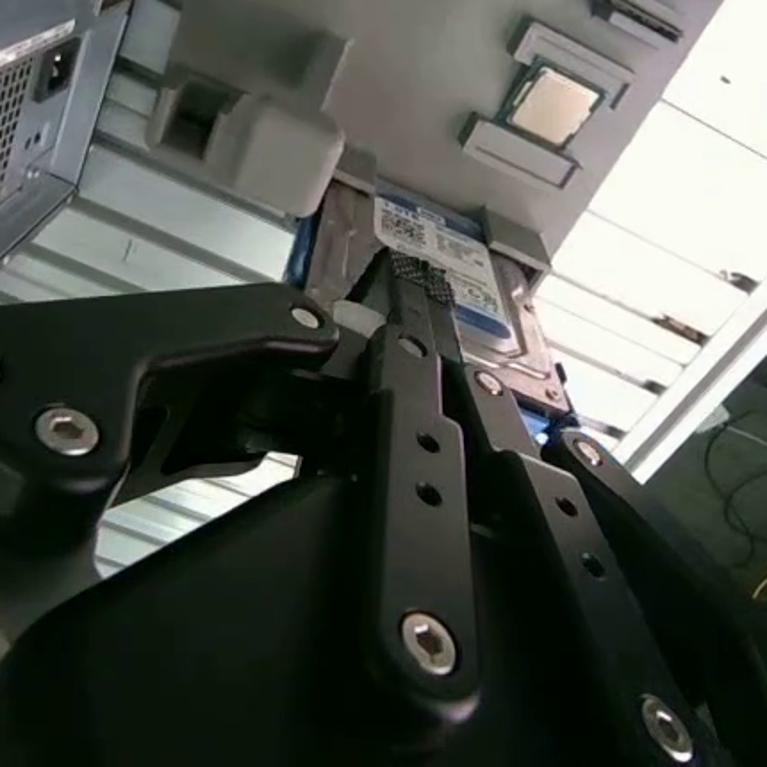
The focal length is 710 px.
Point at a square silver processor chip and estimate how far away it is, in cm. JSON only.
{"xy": [552, 106], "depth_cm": 32.7}
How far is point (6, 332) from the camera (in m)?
0.080
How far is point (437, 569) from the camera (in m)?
0.072
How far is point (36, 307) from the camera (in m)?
0.086
